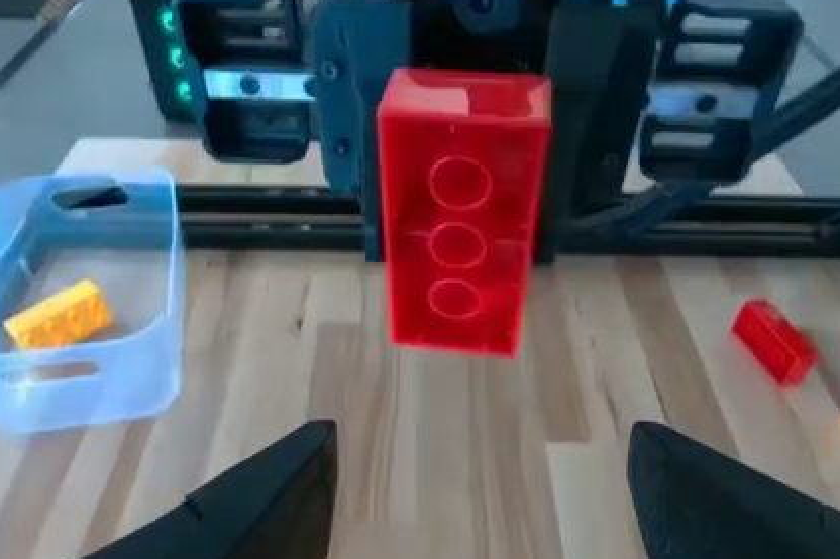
Not the length, the width: how wide is the red block @ <463, 122>? Answer in cm. A rough figure will do. Tell me briefly.
Answer:
Around 3 centimetres across.
If I'm looking through this camera, how far away is the yellow block @ <59, 321>? Answer in cm. A rough figure will do. Tell me briefly.
Answer:
Around 47 centimetres.
Can u tell how long the red block @ <463, 122> is
Answer in cm. A rough figure will do. Tell me briefly.
Answer:
I'd say 6 centimetres.
Distance, the yellow block @ <59, 321> to the red block @ <463, 122>? Answer in cm. A rough figure will do. Tell me briefly.
Answer:
My estimate is 44 centimetres.
Let me know the depth of the red block @ <463, 122>. Answer in cm. A rough figure will do. Tell me briefly.
Answer:
The red block @ <463, 122> sits about 12 centimetres away.
